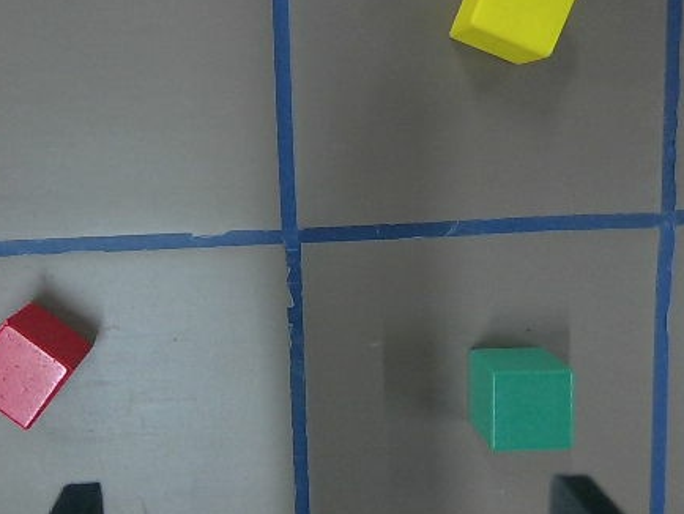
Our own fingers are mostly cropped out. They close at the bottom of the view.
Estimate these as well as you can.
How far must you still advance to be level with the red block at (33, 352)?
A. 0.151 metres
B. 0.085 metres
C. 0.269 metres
C.
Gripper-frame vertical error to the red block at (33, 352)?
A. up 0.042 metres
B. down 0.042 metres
B.
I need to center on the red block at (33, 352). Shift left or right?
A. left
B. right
A.
